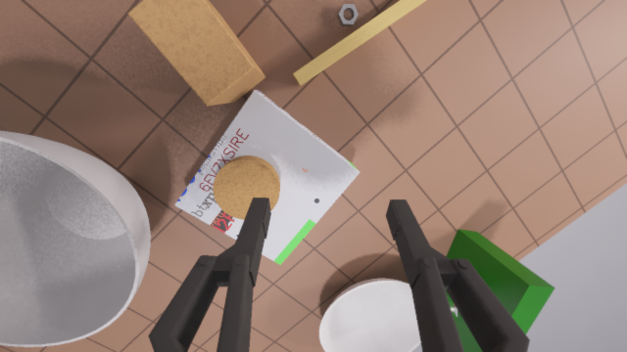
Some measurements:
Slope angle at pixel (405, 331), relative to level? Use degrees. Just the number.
48

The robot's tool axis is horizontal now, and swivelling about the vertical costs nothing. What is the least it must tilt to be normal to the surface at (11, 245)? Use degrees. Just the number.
34

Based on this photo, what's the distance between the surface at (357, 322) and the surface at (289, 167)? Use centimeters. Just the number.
21.2

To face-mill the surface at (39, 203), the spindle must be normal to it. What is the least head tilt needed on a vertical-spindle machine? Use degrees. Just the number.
47

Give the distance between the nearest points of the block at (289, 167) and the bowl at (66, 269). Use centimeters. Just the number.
1.9

